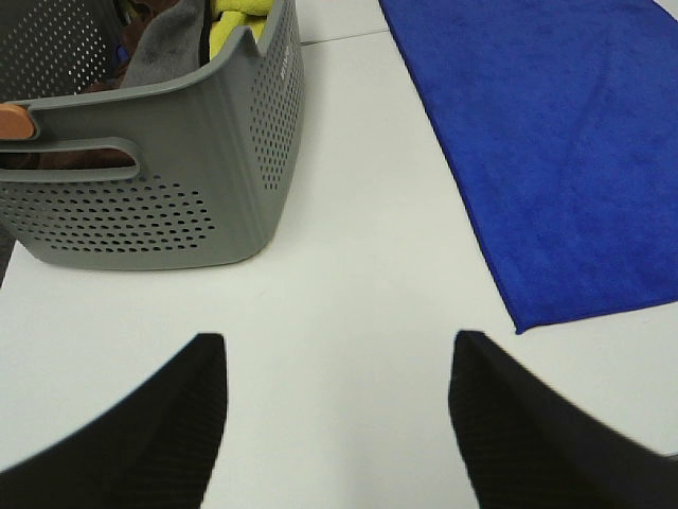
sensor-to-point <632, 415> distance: 34.9 cm
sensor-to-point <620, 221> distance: 45.1 cm
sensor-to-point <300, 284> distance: 44.4 cm
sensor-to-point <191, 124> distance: 33.6 cm
